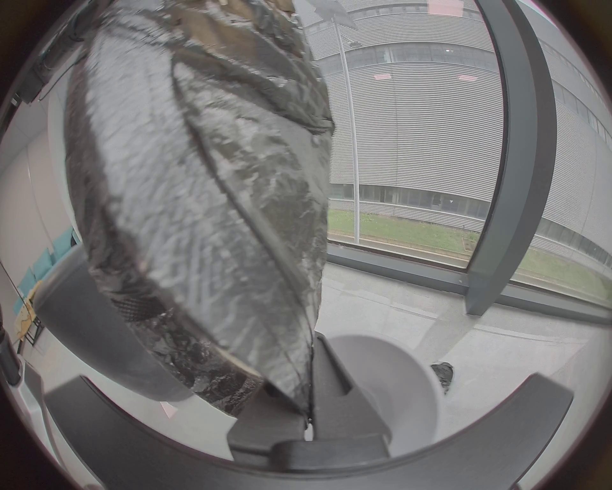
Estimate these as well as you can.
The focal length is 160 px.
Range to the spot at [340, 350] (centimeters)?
21.4 centimeters from the camera.
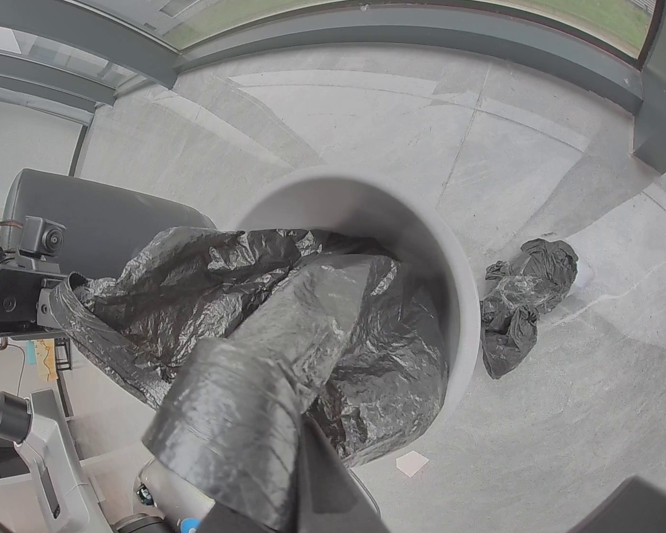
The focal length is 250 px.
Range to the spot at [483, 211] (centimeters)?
34.3 centimeters from the camera.
